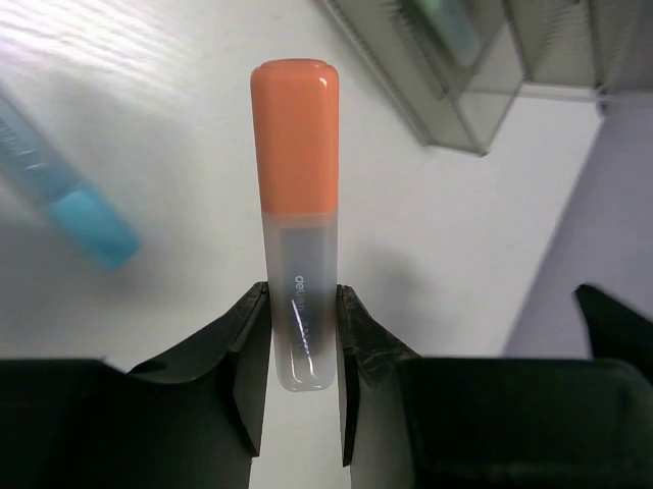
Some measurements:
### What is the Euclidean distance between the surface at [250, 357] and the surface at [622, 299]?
Around 29.1 inches, point to point.

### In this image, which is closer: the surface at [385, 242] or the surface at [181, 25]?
Closer: the surface at [181, 25]

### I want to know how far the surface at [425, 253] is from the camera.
16.6 inches or so.

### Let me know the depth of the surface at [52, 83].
The camera is 6.7 inches from the surface at [52, 83].

